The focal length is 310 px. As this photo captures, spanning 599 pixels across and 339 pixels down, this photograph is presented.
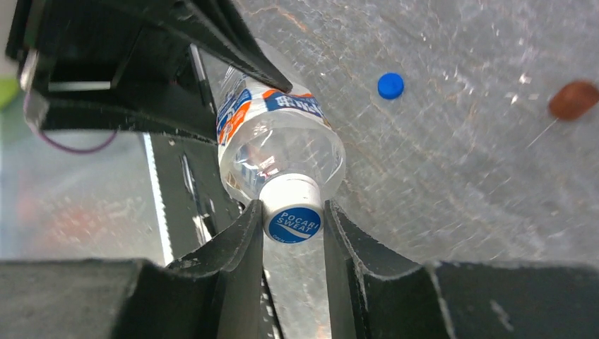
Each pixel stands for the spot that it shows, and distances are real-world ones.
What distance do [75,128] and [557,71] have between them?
0.425 m

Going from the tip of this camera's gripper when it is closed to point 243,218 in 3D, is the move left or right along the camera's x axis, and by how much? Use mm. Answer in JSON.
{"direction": "left", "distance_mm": 19}

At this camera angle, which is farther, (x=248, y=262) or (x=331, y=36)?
(x=331, y=36)

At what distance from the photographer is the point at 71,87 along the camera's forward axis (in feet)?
0.530

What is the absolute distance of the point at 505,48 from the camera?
1.108 ft

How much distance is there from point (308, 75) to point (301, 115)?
0.888 ft

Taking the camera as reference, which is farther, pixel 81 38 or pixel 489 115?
pixel 489 115

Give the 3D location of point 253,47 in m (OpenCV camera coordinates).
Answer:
(-0.029, -0.080, 0.199)

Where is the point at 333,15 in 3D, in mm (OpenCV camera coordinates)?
(49, -218, 426)

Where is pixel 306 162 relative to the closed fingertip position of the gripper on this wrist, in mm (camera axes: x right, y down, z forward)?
(6, -21, 10)

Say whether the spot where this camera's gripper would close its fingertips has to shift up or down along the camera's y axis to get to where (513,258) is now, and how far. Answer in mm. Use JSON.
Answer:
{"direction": "down", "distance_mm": 66}

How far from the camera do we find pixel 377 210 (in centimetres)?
33.8

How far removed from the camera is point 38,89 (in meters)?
0.149

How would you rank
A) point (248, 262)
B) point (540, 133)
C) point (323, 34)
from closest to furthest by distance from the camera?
point (248, 262) < point (540, 133) < point (323, 34)

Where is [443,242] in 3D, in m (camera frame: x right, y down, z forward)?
(0.148, 0.073, 0.308)

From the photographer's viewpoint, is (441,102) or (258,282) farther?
(441,102)

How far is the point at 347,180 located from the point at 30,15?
0.296m

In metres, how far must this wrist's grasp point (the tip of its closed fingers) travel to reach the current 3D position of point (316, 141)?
0.037

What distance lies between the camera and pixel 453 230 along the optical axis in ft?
1.011

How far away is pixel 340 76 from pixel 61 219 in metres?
0.493

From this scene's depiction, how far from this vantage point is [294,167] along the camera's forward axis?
0.510 ft

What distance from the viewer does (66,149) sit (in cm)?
53.4

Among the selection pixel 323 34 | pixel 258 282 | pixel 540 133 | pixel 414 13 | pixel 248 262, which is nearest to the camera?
pixel 248 262

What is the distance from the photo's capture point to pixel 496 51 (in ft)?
1.115

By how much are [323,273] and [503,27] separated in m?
0.345

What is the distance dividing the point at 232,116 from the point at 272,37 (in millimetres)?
323

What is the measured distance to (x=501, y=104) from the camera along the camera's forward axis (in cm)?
32.4
